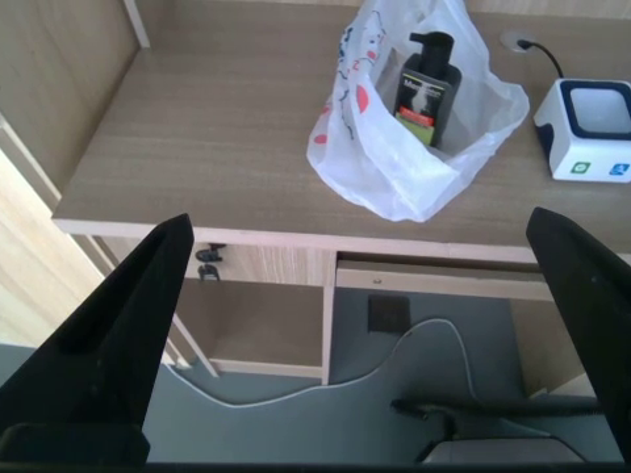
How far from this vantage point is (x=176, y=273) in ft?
0.388

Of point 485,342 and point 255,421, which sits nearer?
point 255,421

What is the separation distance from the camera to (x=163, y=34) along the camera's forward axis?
68.5cm

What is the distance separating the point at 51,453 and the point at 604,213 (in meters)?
0.570

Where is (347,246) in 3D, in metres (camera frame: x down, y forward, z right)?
(0.011, 0.478, 0.034)

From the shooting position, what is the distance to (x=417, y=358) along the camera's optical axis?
110.7 cm

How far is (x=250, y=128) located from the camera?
0.562 metres

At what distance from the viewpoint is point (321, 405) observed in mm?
1047

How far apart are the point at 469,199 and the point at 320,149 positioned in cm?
18.2

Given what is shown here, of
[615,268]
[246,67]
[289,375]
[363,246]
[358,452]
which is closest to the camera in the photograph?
[615,268]

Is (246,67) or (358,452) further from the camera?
(358,452)

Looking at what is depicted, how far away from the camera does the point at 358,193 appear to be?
45.2cm

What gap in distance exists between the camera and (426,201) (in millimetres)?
438

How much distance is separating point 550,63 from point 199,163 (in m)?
0.538

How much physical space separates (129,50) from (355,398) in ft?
2.850

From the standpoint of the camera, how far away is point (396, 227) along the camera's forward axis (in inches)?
18.65

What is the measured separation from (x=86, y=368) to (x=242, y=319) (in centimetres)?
99.4

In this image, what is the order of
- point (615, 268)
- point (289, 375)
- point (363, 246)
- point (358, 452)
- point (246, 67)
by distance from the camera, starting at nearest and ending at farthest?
point (615, 268), point (363, 246), point (246, 67), point (358, 452), point (289, 375)

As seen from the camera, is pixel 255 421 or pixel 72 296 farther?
pixel 255 421

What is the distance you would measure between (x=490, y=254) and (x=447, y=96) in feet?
0.589

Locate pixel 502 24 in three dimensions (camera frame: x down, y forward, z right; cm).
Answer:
(-34.4, 70.9, 30.3)

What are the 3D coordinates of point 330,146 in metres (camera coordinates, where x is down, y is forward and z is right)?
(-0.097, 0.475, 0.016)

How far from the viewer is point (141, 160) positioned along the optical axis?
1.730ft
